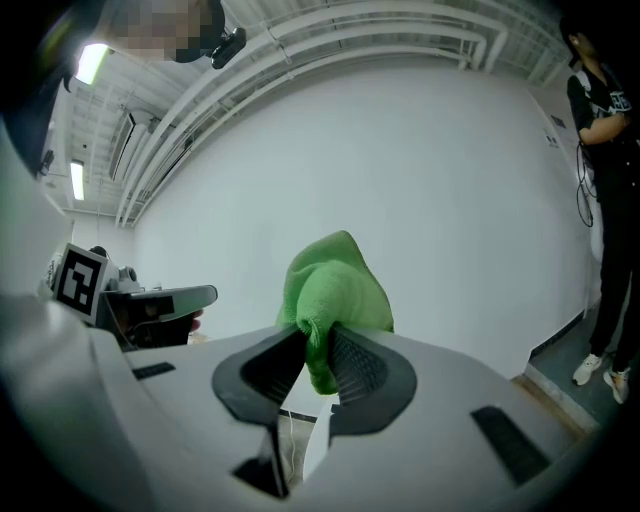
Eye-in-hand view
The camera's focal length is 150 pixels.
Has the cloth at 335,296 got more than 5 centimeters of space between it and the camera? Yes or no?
yes
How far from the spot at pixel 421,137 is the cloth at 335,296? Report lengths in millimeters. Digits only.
980
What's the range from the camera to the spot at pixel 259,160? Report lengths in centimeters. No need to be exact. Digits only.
92
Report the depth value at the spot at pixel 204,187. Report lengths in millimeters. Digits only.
1135
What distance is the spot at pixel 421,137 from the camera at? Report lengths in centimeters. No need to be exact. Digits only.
60
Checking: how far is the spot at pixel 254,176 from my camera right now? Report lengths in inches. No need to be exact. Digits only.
37
